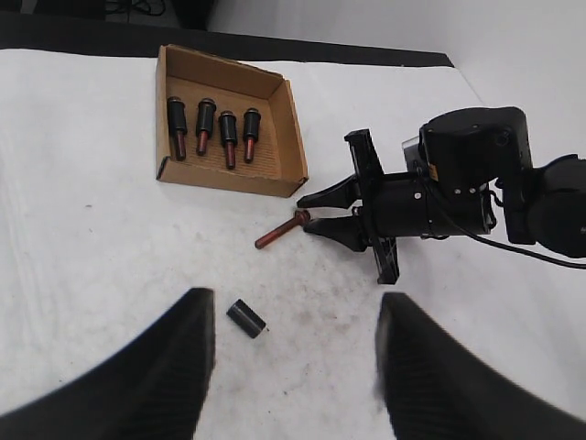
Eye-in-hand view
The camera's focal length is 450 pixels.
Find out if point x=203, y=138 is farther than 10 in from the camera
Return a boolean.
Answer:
True
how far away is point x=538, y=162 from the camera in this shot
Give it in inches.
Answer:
31.0 in
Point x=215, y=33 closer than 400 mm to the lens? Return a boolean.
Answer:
False
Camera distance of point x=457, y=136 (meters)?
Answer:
0.354 m
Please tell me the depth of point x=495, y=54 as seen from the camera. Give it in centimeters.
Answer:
81.7 cm
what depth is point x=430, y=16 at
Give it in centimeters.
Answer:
91.2 cm
